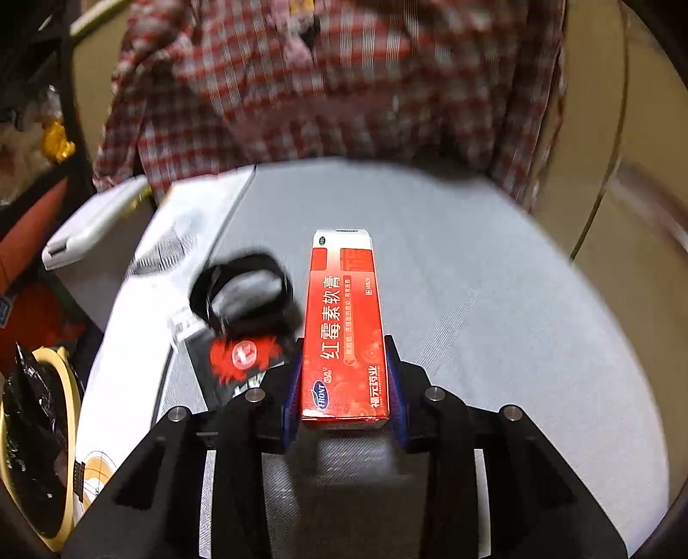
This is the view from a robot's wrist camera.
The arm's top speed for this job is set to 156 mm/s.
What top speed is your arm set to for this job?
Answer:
156 mm/s
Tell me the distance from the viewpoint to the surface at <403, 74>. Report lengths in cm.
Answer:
Close to 25.3 centimeters.
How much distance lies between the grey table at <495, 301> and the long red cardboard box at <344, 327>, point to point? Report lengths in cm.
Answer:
I get 14.0 centimeters.
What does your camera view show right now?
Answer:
A red and white box with Chinese writing sits between the dark gripper jaws above a grey surface, with a black loop nearby, a checked cloth behind and a yellow-rimmed bin at the left.
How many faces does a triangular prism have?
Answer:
A triangular prism has five faces.
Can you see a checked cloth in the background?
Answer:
Yes, there is one.
